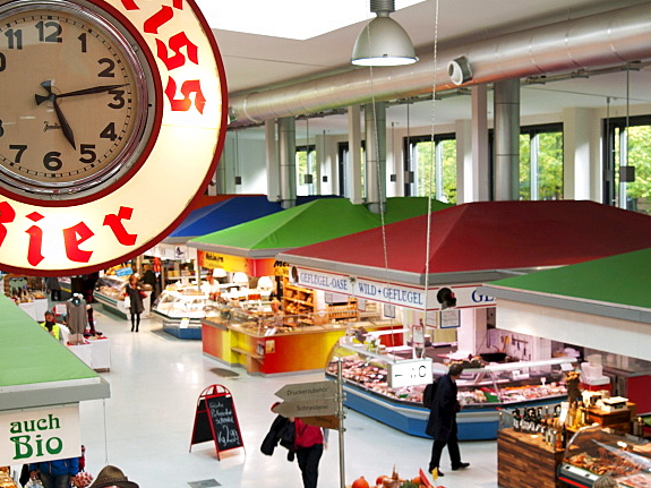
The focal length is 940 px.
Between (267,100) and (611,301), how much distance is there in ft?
34.7

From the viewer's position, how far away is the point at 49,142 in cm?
259

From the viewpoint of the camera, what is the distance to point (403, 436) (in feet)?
45.8

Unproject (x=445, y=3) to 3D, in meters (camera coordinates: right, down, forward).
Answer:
(1.42, -2.83, 11.09)

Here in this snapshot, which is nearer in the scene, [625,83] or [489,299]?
[489,299]

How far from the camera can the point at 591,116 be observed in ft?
75.4

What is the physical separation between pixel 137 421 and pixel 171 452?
202cm

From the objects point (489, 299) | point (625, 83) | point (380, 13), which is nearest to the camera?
point (380, 13)

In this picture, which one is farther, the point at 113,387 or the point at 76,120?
the point at 113,387

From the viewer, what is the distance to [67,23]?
2626 millimetres

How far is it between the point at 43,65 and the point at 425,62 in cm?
1046

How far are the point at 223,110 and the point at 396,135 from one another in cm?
2891

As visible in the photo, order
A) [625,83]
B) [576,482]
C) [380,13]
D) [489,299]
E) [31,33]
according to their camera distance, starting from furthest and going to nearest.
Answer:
[625,83], [489,299], [576,482], [380,13], [31,33]

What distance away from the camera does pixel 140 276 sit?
1158 inches

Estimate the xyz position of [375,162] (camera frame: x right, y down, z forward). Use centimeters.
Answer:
(93, -150, 1739)

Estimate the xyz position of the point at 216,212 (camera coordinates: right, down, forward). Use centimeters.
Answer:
(-258, -75, 2277)

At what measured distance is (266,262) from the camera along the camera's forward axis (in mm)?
20718

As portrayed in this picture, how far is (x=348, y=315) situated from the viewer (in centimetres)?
2023

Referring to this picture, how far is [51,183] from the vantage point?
2.58 m

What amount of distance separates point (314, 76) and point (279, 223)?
2902 millimetres

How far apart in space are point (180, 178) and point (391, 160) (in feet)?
97.7

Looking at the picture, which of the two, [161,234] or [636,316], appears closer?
[161,234]

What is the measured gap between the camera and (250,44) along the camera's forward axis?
1386 centimetres
